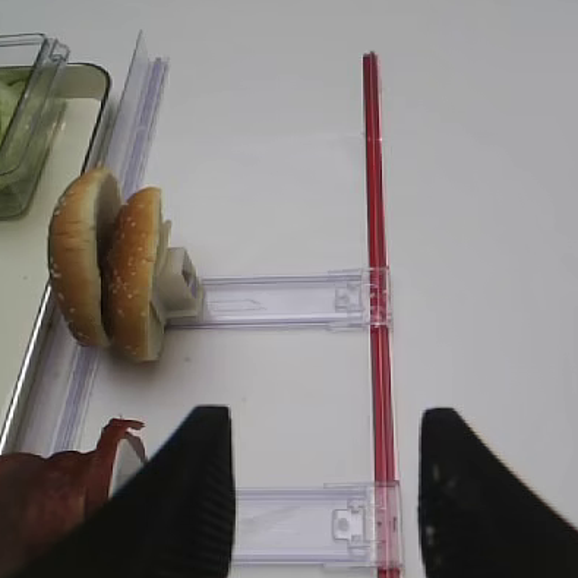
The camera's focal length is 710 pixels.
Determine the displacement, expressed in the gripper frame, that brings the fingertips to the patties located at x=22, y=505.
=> Move the gripper 123 mm to the left, 132 mm down and 133 mm forward.
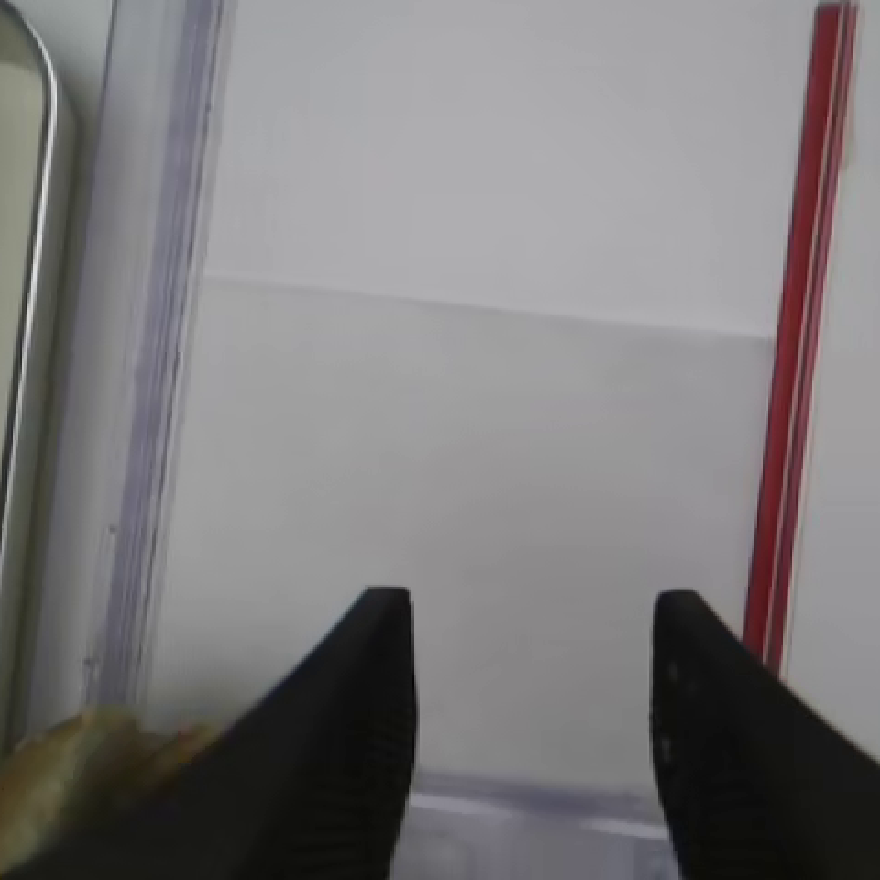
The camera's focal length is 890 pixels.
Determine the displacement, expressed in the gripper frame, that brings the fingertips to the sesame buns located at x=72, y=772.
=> Move the gripper 83 mm to the left, 52 mm down and 23 mm forward.
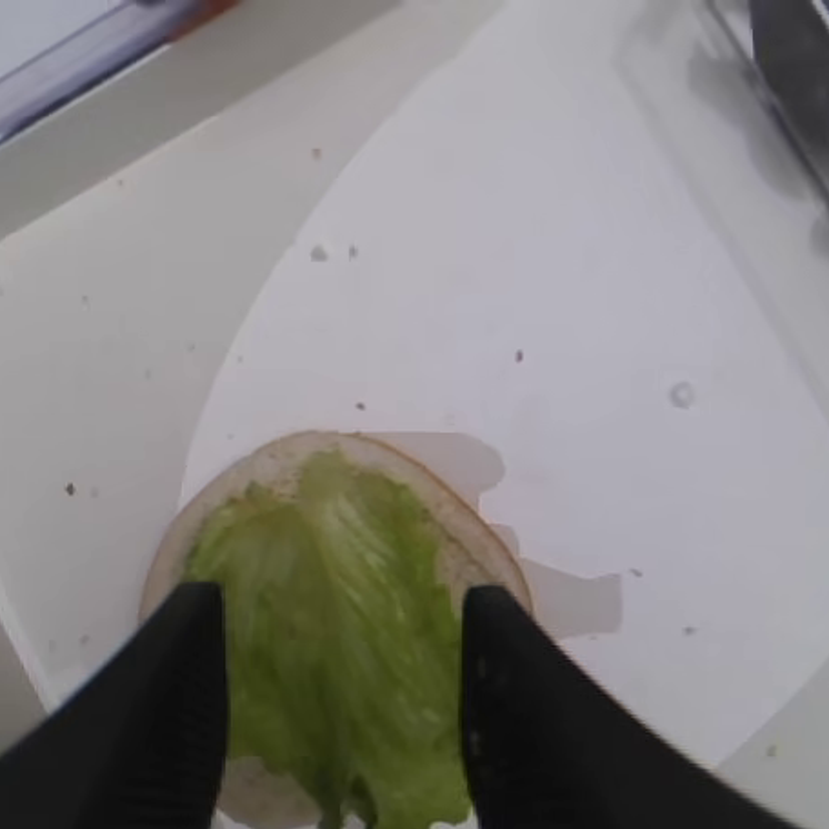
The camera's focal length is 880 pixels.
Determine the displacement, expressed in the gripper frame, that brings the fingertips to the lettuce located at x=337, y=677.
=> Move the gripper 1 mm to the left, 50 mm down and 45 mm forward.
